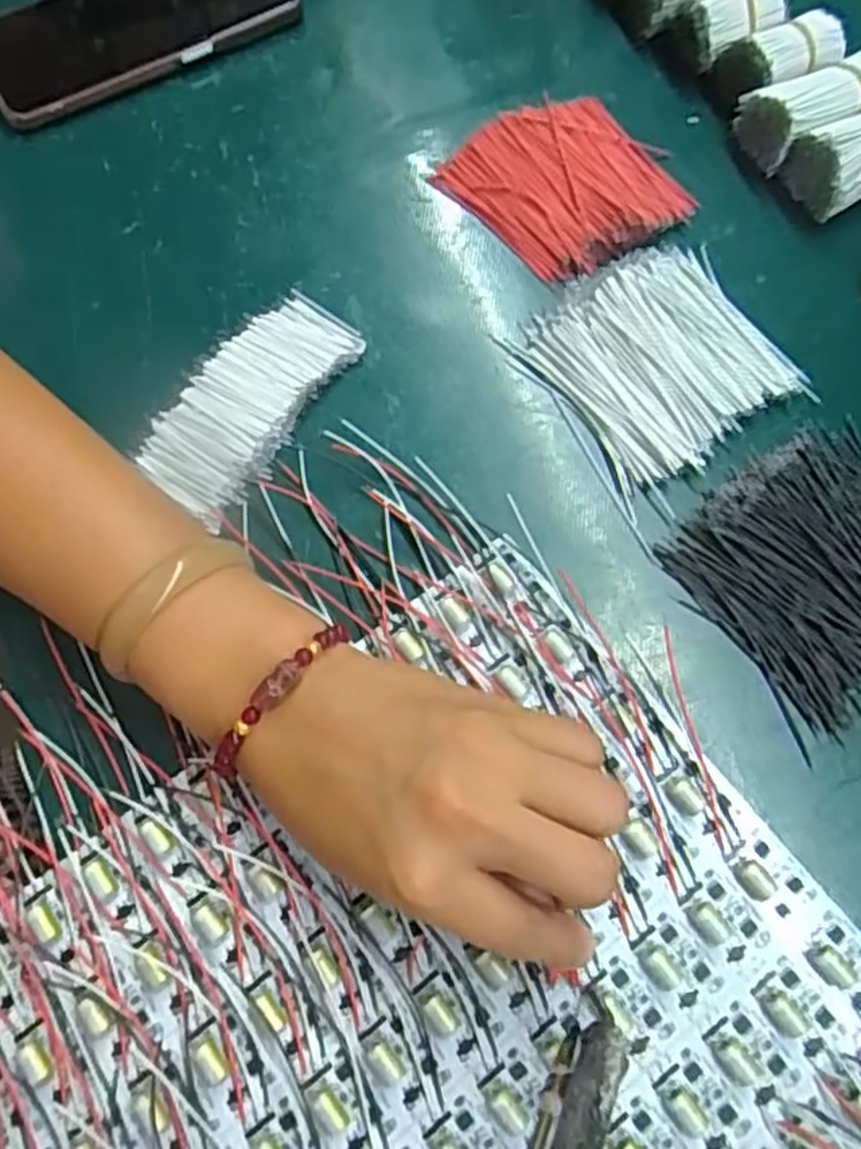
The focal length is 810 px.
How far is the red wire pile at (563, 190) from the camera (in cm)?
38.1
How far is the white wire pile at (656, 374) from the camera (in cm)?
34.8
